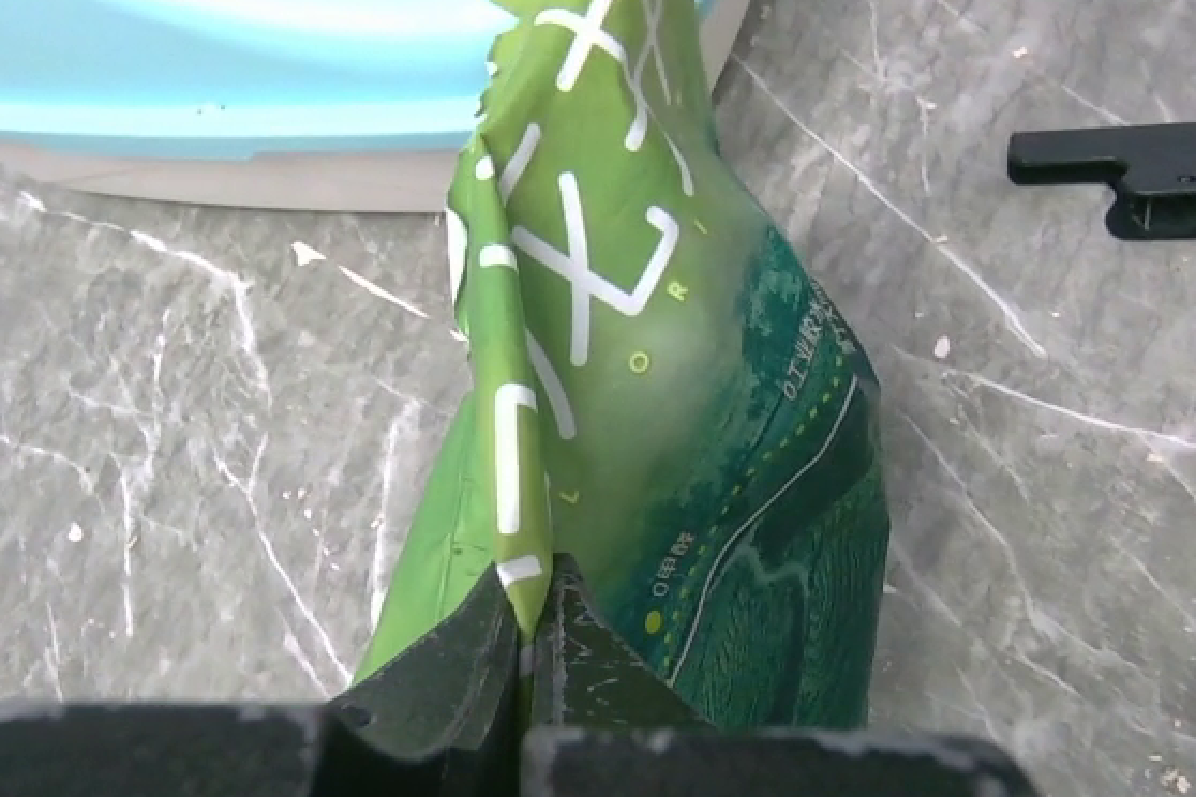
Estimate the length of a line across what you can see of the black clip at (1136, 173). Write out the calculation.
True span ≈ 4.0 cm
Edge pixels: (1134, 127), (1141, 238)
Span in pixels = sqrt((1141 - 1134)^2 + (238 - 127)^2) = 111 px
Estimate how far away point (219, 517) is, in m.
0.38
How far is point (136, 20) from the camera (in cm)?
29.4
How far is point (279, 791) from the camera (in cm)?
3.3
